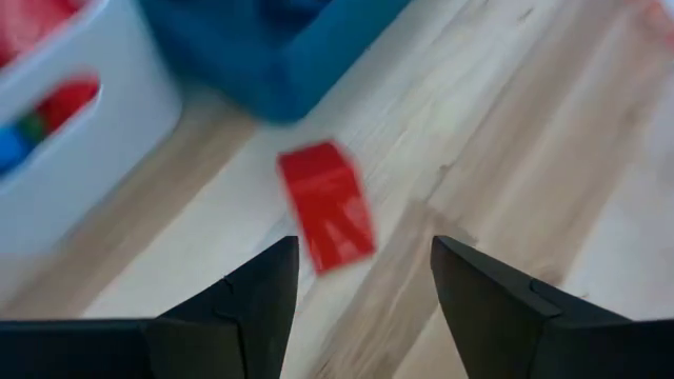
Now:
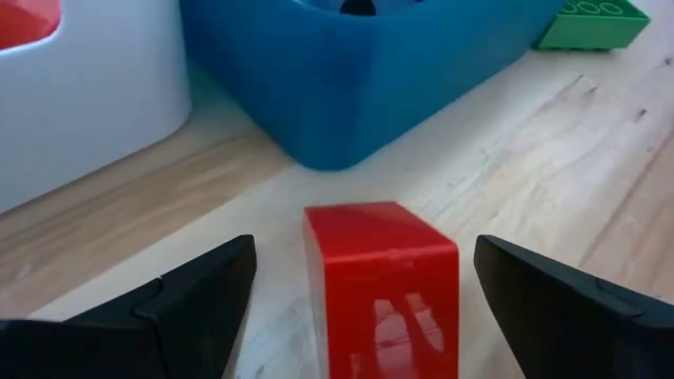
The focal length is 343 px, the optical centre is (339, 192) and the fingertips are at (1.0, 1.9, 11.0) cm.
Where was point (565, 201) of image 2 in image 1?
[454, 108]
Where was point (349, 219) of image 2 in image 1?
[303, 160]
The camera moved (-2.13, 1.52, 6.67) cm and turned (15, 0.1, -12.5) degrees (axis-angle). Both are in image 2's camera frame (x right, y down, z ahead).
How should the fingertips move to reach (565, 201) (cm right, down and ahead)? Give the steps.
In image 1: (454, 108)
Lens distortion: small
With the camera's turn undone = (454, 108) rotated by (-15, -0.1, 12.5) degrees = (457, 225)
Shift in x = 457 − 565 = -108 px
Pixels from centre = 457 − 339 = 118 px
Depth = (focal length × move right − pixels from centre × move ahead) / shift = (343 × (-2.13) − 118 × 6.67) / (-108) = (-730.59 − 787.06) / (-108) = -1517.65 / (-108) = 14.1 cm
Right of the camera = (x − centre x) × depth / focal length = (565 − 339) × 14.1 / 343 = 9.3 cm
Down from the camera = (y − centre y) × depth / focal length = (201 − 192) × 14.1 / 343 = 0.4 cm
From the fingertips = (right, down, depth) − fingertips = (9.3, 0.4, 14.1) − (1.0, 1.9, 11.0) = (8.3, -1.5, 3.1) cm
Would the fingertips close on that exact spot? no
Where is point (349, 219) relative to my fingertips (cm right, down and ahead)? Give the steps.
In image 1: (303, 160)
Lens distortion: small
With the camera's turn undone = (303, 160) rotated by (-15, -0.1, 12.5) degrees = (300, 242)
Shift in x = 300 − 349 = -49 px
Pixels from centre = 300 − 339 = -39 px
Depth = (focal length × move right − pixels from centre × move ahead) / shift = (343 × (-2.13) − (-39) × 6.67) / (-49) = (-730.59 − (-260.13)) / (-49) = -470.46 / (-49) = 9.6 cm
Right of the camera = (x − centre x) × depth / focal length = (349 − 339) × 9.6 / 343 = 0.3 cm
Down from the camera = (y − centre y) × depth / focal length = (219 − 192) × 9.6 / 343 = 0.8 cm
From the fingertips = (right, down, depth) − fingertips = (0.3, 0.8, 9.6) − (1.0, 1.9, 11.0) = (-0.7, -1.1, -1.4) cm
Would the fingertips close on that exact spot? maybe
